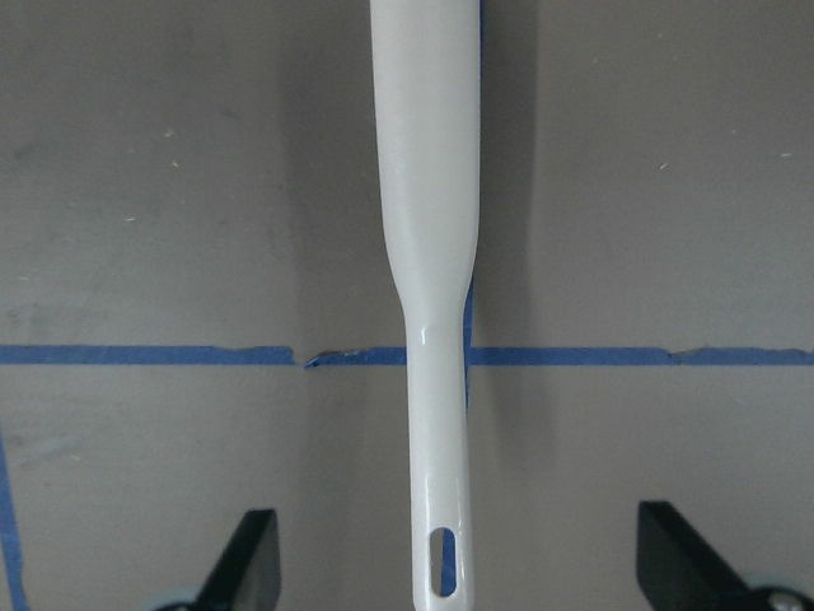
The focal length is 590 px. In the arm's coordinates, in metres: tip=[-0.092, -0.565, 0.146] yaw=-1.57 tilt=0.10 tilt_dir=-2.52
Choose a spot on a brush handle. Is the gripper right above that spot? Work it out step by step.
Brush handle: pixel (425, 38)
Spot straight below the gripper: (430, 418)
Error right in the image: about 0.000 m
Error up in the image: about 0.141 m
Image right, in the arm's axes = (cos(yaw), sin(yaw)) = (cos(-1.57), sin(-1.57)) = (0.001, -1.000)
Image up, in the arm's axes = (-sin(yaw), cos(yaw)) = (1.000, 0.001)
Move = error right * image right + error up * image up = 0.000 * (0.001, -1.000) + 0.141 * (1.000, 0.001) = (0.141, 0.000) m
Target = tip + move = (-0.092, -0.565) + (0.141, 0.000) = (0.049, -0.565) m
Distance to move = sqrt(0.141^2 + 0.000^2) = 0.141 m
Lined up (within 0.02 m)? 0.141 >= 0.02, so no
